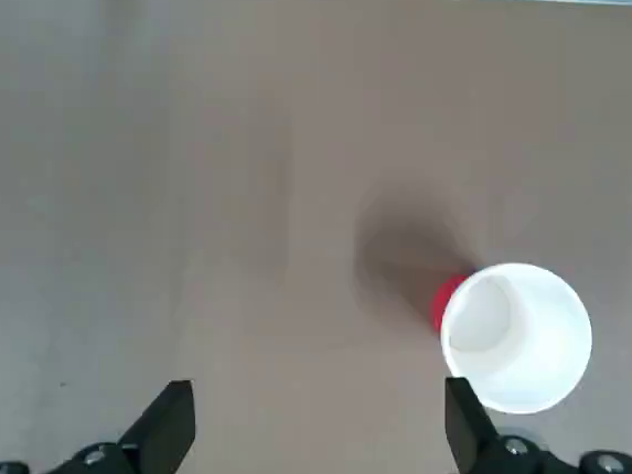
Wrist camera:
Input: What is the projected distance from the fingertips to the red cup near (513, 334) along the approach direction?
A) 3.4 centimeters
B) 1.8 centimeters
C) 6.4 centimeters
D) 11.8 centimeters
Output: D)
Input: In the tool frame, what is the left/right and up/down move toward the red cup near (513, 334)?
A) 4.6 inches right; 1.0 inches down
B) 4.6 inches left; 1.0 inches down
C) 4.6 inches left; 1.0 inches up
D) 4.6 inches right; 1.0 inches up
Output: A)
